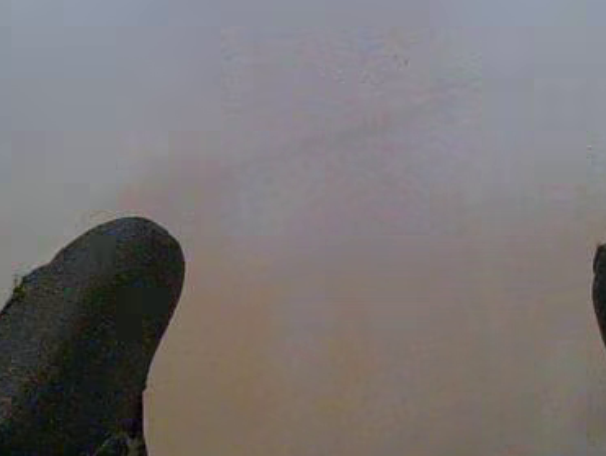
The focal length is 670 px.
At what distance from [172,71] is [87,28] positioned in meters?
0.046

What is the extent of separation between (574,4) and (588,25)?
0.019 metres

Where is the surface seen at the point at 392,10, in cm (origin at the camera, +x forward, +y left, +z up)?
(35.9, -4.8, 11.7)

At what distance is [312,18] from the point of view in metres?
0.353

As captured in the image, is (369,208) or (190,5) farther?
(369,208)

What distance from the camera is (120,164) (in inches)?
14.91

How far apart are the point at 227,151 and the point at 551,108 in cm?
20.5

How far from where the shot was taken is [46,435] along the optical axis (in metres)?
0.067

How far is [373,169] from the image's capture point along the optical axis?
42.0 cm

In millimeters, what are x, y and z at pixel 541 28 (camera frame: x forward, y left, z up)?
(385, -138, 116)

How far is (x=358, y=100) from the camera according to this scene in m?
0.389

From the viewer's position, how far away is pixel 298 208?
425mm

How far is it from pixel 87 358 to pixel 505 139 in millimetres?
393

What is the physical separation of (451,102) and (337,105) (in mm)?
72

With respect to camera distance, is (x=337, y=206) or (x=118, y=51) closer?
(x=118, y=51)

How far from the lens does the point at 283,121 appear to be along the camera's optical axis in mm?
386

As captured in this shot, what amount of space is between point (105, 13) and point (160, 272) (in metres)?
0.272

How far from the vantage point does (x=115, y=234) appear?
0.094 metres

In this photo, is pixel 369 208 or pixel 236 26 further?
pixel 369 208

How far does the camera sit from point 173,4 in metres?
0.334

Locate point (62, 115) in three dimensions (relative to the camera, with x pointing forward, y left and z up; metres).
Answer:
(0.357, 0.126, 0.059)
